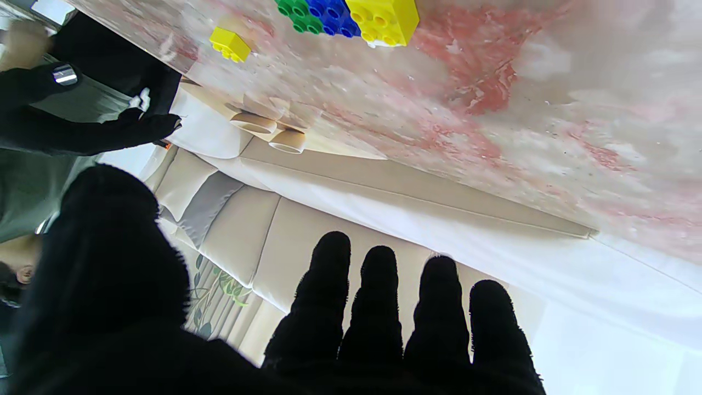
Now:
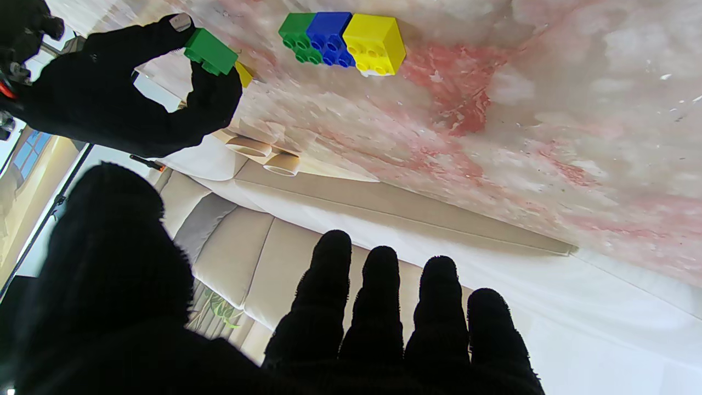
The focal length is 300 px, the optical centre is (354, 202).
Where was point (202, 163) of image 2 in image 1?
[207, 140]
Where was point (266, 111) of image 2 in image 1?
[268, 85]
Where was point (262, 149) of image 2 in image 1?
[267, 125]
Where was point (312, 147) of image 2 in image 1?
[317, 124]
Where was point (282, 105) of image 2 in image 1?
[284, 80]
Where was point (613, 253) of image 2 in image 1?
[638, 239]
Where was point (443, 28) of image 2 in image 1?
out of view
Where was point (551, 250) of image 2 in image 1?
[569, 233]
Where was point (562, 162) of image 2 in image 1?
[594, 145]
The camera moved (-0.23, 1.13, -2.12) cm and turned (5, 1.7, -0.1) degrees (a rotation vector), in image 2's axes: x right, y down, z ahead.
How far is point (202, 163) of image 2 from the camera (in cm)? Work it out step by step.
In image 1: (207, 140)
Lens distortion: small
Corrected for the turn = (207, 140) rotated by (-5, -1.7, 0.1) degrees = (198, 166)
Shift in x = 198 - 202 = -4 px, too small to triangulate
Estimated depth ≈ 92.7 cm
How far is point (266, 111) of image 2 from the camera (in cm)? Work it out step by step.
In image 1: (268, 85)
Lens distortion: small
Corrected for the turn = (268, 85) rotated by (-5, -1.7, 0.1) degrees = (261, 113)
Shift in x = 261 - 266 = -5 px, too small to triangulate
Estimated depth ≈ 50.6 cm
